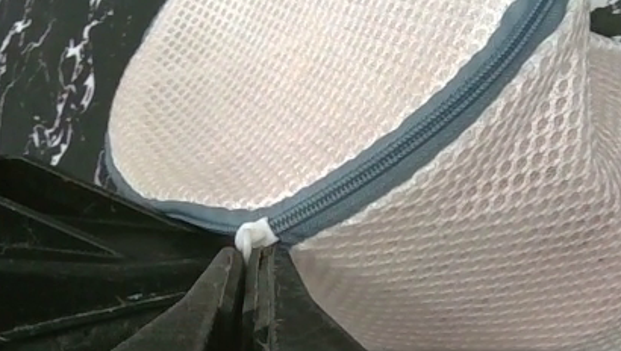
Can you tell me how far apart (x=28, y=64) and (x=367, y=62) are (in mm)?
436

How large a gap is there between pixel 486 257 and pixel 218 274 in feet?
0.255

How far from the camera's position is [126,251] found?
153 mm

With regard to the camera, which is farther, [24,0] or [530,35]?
[24,0]

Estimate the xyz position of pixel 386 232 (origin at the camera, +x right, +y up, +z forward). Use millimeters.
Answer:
(18, -13, 154)

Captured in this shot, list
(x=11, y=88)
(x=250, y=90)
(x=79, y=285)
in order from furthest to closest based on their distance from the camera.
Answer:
(x=11, y=88)
(x=250, y=90)
(x=79, y=285)

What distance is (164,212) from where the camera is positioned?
0.169m

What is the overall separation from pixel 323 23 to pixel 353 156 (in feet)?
0.158

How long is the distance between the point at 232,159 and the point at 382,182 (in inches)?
1.77

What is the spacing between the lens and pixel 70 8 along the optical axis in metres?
0.497

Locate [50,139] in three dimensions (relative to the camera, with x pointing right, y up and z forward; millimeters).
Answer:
(-199, 27, 494)

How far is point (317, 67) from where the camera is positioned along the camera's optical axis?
17.4 centimetres

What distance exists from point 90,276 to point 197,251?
0.028 m

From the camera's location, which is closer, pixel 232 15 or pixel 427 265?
pixel 427 265

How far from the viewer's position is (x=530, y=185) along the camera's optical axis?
0.157 metres

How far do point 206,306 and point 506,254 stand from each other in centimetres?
9.4

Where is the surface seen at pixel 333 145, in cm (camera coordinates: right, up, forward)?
(0.5, 0.7, 15.7)

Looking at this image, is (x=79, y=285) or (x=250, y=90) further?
(x=250, y=90)

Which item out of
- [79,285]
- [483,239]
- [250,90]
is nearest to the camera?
[79,285]

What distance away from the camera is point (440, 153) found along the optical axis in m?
0.145

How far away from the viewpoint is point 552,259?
0.174 m

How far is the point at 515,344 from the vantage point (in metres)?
0.192

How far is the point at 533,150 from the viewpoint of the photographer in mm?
152
